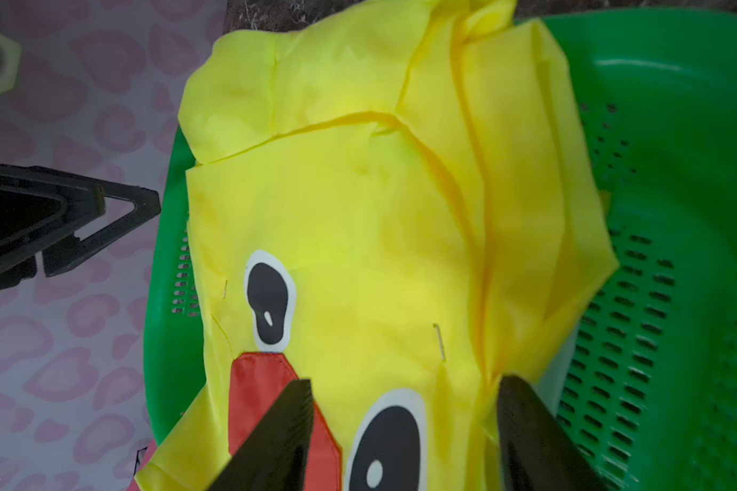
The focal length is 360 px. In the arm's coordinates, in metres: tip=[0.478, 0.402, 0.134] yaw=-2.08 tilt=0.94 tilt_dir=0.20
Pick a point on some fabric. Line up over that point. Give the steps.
Fabric: at (392, 276)
Going straight down, the gripper lands at: (549, 343)
Offset right in the image ≈ -0.020 m
Offset up in the image ≈ 0.030 m
Image right, in the arm's axes = (cos(yaw), sin(yaw)) = (cos(-2.08), sin(-2.08)) = (-0.487, -0.873)
Image up, in the arm's axes = (-sin(yaw), cos(yaw)) = (0.873, -0.487)
Move = offset right × image right + offset up × image up = -0.020 × (-0.487, -0.873) + 0.030 × (0.873, -0.487) = (0.036, 0.003) m
Goal = tip + move = (0.478, 0.402) + (0.036, 0.003) = (0.514, 0.405) m
Length of the move = √(0.036² + 0.003²) = 0.036 m
Lined up to begin with (within 0.02 m)? 0.036 ≥ 0.02, so no
